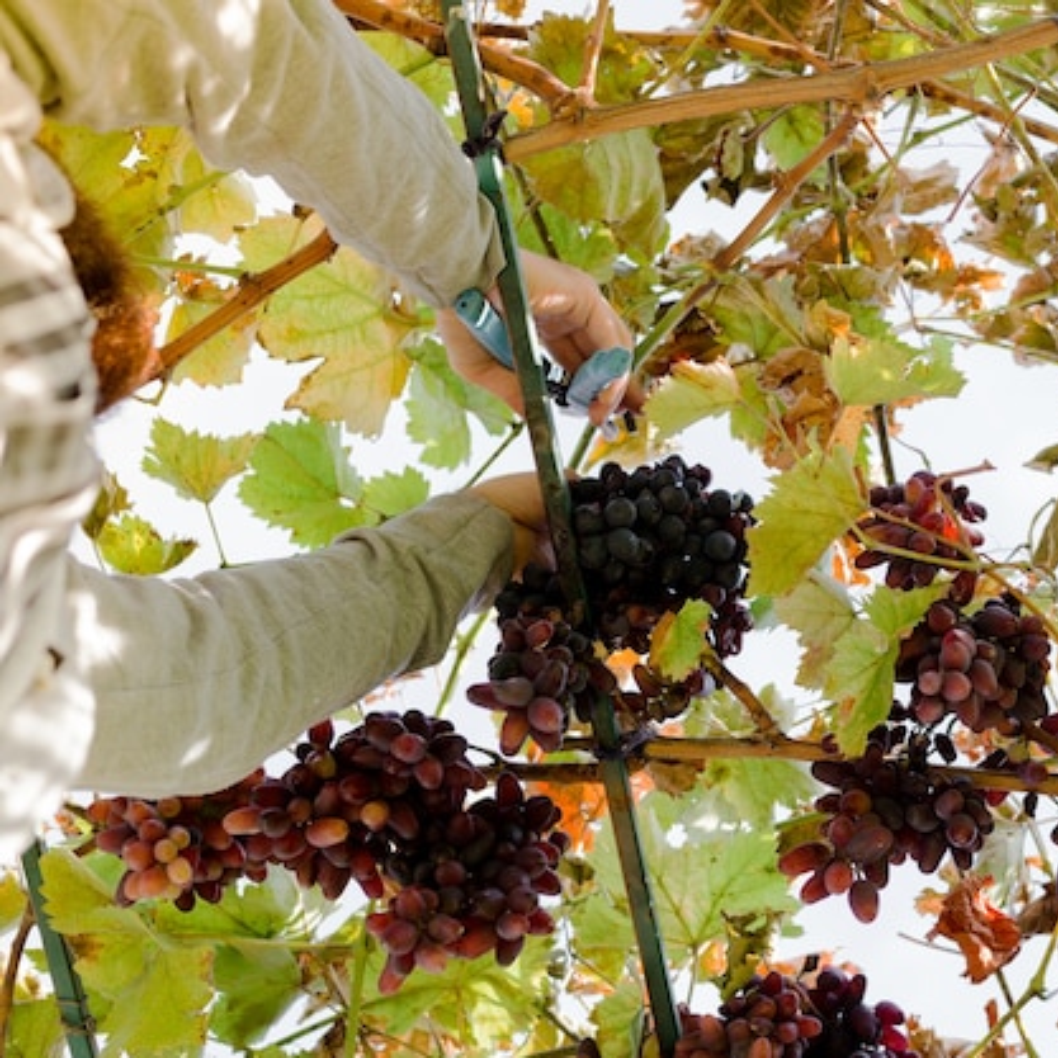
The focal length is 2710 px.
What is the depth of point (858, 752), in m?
1.886
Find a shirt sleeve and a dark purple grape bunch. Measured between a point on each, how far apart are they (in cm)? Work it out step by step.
Shirt sleeve: pixel (272, 643), depth ≈ 178.9 cm
Dark purple grape bunch: pixel (470, 884), depth ≈ 189.7 cm
Difference in the image plane ≈ 21.0 cm
Depth difference = 189.7 - 178.9 = 10.8 cm
Distance = √(difference in the image plane² + depth difference²) = √(21.0² + 10.8²) = 23.6 cm
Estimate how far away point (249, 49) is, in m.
1.745
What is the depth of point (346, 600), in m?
1.853
